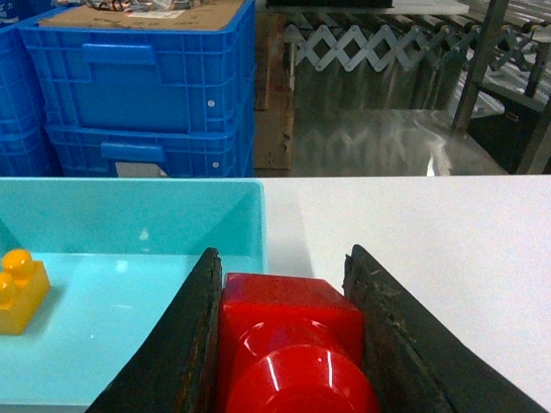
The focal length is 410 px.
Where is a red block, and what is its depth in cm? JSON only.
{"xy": [290, 331], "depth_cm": 7.9}
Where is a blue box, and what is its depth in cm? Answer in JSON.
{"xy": [119, 243], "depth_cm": 46.5}
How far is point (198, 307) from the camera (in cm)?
7.7
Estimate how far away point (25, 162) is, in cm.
66.5
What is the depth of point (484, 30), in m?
1.189
